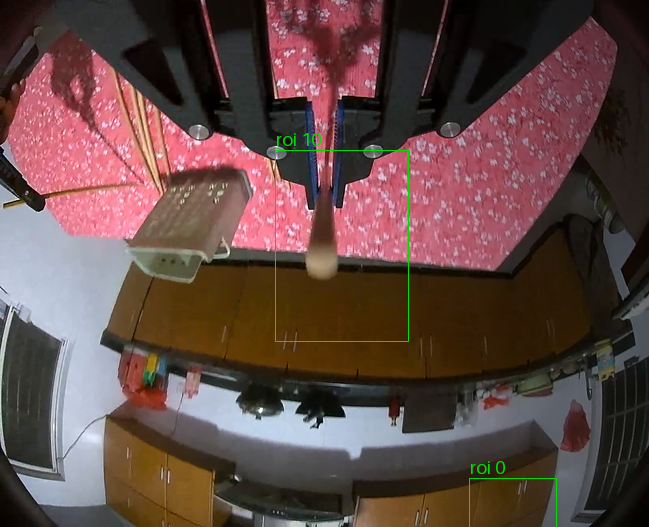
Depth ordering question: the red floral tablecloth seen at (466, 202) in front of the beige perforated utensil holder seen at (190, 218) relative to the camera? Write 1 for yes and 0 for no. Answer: 0
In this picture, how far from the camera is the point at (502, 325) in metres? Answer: 1.27 m.
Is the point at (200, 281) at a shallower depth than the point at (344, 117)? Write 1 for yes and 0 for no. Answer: 0
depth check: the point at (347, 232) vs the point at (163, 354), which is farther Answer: The point at (163, 354).
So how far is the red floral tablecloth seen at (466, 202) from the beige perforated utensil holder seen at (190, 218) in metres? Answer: 0.37 m.
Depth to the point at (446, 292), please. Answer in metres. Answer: 1.44 m.
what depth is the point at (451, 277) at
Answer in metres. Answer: 1.49 m.
